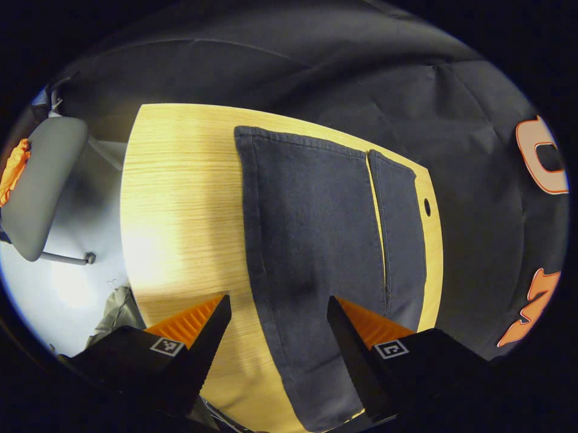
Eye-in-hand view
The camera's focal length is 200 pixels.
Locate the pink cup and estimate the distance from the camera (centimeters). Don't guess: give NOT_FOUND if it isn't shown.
NOT_FOUND
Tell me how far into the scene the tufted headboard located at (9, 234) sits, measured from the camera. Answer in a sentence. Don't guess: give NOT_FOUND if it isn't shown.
NOT_FOUND
